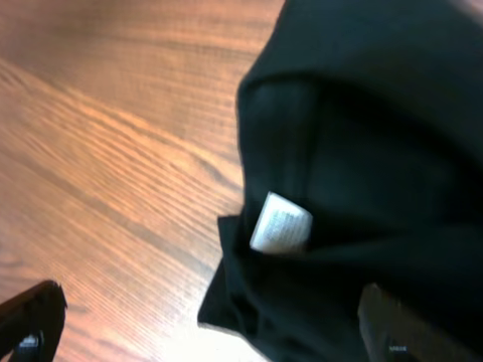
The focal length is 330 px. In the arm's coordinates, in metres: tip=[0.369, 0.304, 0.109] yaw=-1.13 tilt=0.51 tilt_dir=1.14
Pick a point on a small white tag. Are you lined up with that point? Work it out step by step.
Small white tag: pixel (282, 229)
Spot straight below the gripper: (273, 229)
Error right in the image ≈ 0.005 m
Error up in the image ≈ 0.000 m
Image right, in the arm's axes = (cos(yaw), sin(yaw)) = (cos(-1.13), sin(-1.13)) = (0.427, -0.904)
Image up, in the arm's axes = (-sin(yaw), cos(yaw)) = (0.904, 0.427)
Move = error right * image right + error up * image up = 0.005 * (0.427, -0.904) + 0.000 * (0.904, 0.427) = (0.002, -0.005) m
Target = tip + move = (0.369, 0.304) + (0.002, -0.005) = (0.371, 0.299) m
Length of the move = sqrt(0.002^2 + (-0.005)^2) = 0.005 m
Lined up (within 0.02 m)? 0.005 < 0.02, so yes
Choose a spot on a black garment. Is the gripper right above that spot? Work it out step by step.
Black garment: pixel (387, 95)
Spot straight below the gripper: (273, 229)
Error right in the image ≈ 0.062 m
Error up in the image ≈ 0.078 m
Image right, in the arm's axes = (cos(yaw), sin(yaw)) = (cos(-1.13), sin(-1.13)) = (0.427, -0.904)
Image up, in the arm's axes = (-sin(yaw), cos(yaw)) = (0.904, 0.427)
Move = error right * image right + error up * image up = 0.062 * (0.427, -0.904) + 0.078 * (0.904, 0.427) = (0.097, -0.023) m
Target = tip + move = (0.369, 0.304) + (0.097, -0.023) = (0.466, 0.281) m
Length of the move = sqrt(0.097^2 + (-0.023)^2) = 0.100 m
Lined up (within 0.02 m)? 0.100 >= 0.02, so no
